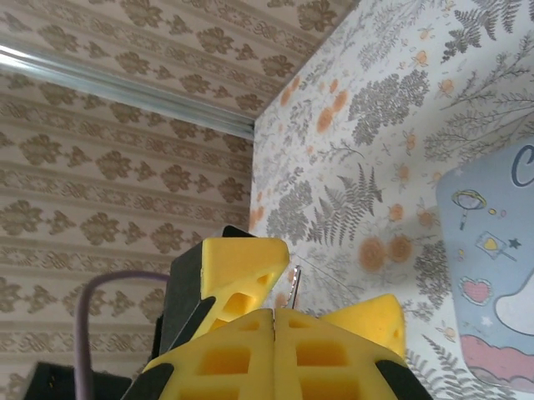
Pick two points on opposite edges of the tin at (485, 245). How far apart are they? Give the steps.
True size ≈ 13.0 cm
Edges: (485, 155), (485, 382)
Size in the image = 382 − 155 = 227 px
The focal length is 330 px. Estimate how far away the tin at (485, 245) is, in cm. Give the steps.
Distance from the camera = focal length × true size / size in the image = 330 × 13.0 / 227 = 18.9 cm
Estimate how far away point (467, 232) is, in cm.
20.0
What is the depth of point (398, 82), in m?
0.383
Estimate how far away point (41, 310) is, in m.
0.574
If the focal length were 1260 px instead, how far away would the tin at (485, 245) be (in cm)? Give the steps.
Distance from the camera = focal length × true size / size in the image = 1260 × 13.0 / 227 = 72.2 cm
